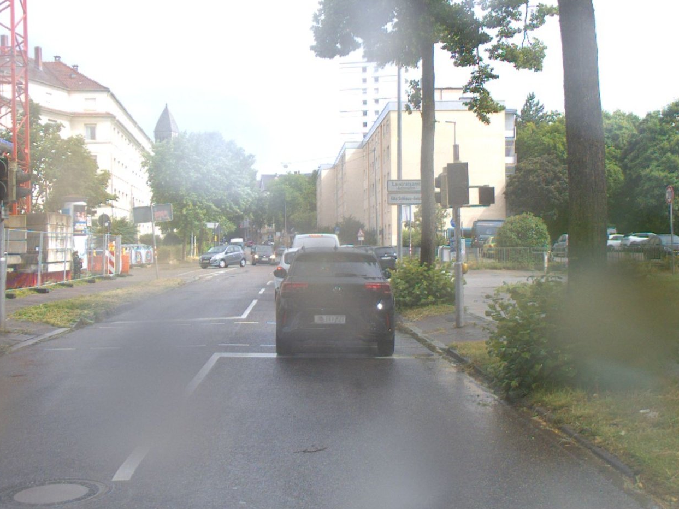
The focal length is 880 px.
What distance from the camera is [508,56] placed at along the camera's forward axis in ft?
70.4

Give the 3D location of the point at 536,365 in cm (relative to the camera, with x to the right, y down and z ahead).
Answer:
(201, 108, 909)

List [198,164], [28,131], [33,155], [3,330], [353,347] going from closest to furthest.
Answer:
[353,347], [3,330], [28,131], [33,155], [198,164]

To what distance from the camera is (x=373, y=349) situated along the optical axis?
1240cm

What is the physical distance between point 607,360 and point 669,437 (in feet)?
6.86

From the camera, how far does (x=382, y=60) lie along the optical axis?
66.5ft

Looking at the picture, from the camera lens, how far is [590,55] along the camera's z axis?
9345 millimetres

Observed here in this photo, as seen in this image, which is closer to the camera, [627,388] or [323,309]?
[627,388]

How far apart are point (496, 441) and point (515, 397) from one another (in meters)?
0.53

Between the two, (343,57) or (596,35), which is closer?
(596,35)

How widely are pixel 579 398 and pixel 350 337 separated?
14.7ft

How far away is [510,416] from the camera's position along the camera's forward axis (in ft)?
27.7

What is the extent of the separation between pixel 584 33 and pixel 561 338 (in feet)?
10.0

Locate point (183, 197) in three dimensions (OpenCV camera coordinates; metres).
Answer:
(-13.39, -4.65, 75.35)

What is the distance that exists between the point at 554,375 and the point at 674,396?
120 cm

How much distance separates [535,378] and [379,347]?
369 cm

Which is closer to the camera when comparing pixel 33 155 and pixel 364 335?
pixel 364 335

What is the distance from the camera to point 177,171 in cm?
7419

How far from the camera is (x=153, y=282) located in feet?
117

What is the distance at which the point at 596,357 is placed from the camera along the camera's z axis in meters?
8.68

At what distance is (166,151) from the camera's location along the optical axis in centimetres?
7523

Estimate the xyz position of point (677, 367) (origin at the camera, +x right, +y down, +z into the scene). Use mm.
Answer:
(3457, 1101, 9144)

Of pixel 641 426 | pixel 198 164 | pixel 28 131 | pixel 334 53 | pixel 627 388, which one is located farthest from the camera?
pixel 198 164
